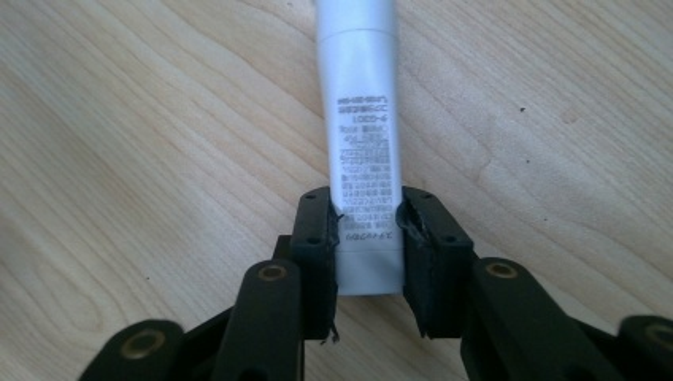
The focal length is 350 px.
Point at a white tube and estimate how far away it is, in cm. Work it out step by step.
Pixel: (356, 21)
Edge pixels: (328, 148), (396, 146)
Apparent size = sqrt((396 - 328)^2 + (148 - 146)^2) = 68 px
True size ≈ 1.5 cm
Distance from the camera = focal length * true size / apparent size = 350 * 1.5 / 68 = 7.7 cm
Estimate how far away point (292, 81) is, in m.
0.115
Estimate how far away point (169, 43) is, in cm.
11.8
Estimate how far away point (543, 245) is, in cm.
10.9
